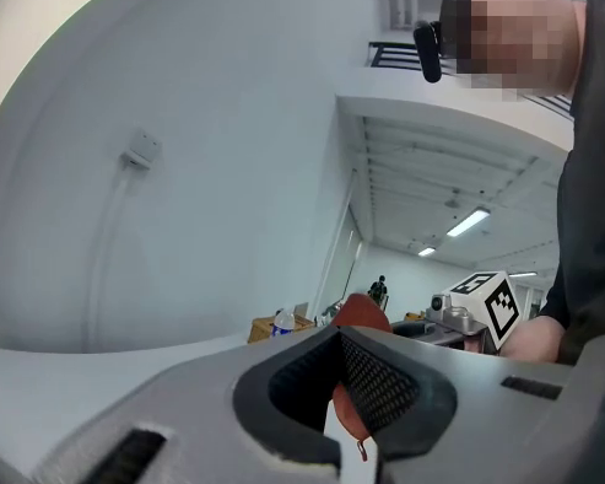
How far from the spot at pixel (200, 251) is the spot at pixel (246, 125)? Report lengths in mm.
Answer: about 505 mm
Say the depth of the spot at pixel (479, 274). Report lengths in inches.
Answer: about 7.1 in
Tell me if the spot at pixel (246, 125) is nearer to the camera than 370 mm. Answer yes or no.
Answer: no
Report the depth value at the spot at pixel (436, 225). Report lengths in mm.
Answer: about 2607 mm
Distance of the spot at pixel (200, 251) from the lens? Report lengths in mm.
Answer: about 655 mm
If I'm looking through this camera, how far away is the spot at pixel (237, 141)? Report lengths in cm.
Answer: about 65.6 cm
